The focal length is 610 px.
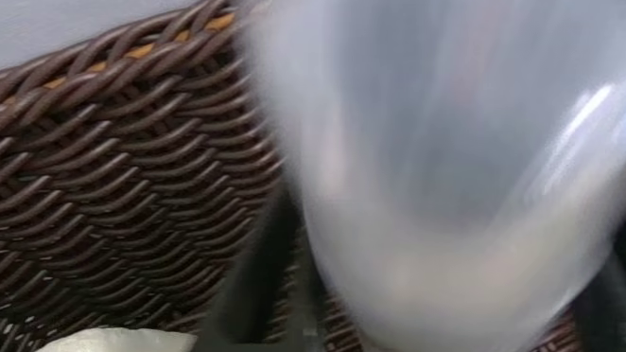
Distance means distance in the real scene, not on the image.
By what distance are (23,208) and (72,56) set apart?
43 millimetres

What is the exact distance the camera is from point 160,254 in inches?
7.87

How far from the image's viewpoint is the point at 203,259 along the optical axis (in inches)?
8.27

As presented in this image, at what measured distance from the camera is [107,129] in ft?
0.512

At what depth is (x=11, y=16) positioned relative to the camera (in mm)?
144

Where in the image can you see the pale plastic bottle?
(449,296)

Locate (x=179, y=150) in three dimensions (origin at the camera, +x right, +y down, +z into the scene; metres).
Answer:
(-0.035, -0.007, 0.170)

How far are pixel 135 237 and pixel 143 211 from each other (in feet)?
0.040

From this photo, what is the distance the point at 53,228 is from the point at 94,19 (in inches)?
2.35

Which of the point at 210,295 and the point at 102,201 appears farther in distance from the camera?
the point at 210,295

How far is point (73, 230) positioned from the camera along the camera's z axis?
17.8 centimetres

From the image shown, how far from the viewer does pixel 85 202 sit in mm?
172

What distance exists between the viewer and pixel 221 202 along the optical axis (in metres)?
0.192

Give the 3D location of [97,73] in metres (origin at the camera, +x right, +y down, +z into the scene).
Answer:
(-0.049, -0.024, 0.147)

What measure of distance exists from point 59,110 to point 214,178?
0.161ft

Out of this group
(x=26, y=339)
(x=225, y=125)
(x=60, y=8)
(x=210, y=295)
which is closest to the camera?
(x=60, y=8)

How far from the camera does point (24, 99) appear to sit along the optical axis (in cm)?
14.5

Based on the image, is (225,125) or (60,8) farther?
(225,125)
